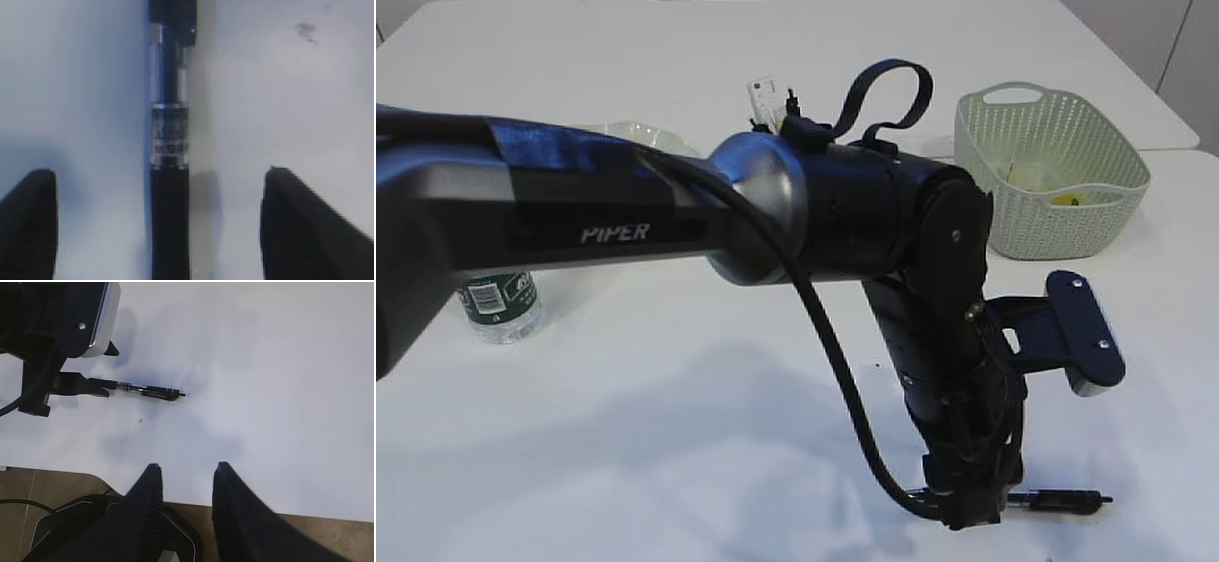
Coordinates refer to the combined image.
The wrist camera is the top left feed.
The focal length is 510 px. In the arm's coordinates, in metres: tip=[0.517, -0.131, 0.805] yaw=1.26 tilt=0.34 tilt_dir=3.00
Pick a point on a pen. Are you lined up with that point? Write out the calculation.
Pen: at (171, 120)
Going straight down, the gripper lands at: (163, 183)
Error right in the picture: about 0.002 m
Error up in the picture: about 0.017 m
Picture right, in the arm's axes = (cos(yaw), sin(yaw)) = (cos(1.26), sin(1.26)) = (0.306, 0.952)
Picture up, in the arm's axes = (-sin(yaw), cos(yaw)) = (-0.952, 0.306)
Move = error right * picture right + error up * picture up = 0.002 * (0.306, 0.952) + 0.017 * (-0.952, 0.306) = (-0.016, 0.007) m
Goal = tip + move = (0.517, -0.131) + (-0.016, 0.007) = (0.501, -0.124) m
Length of the move = sqrt((-0.016)^2 + 0.007^2) = 0.017 m
Lined up (within 0.02 m)? 0.017 < 0.02, so yes
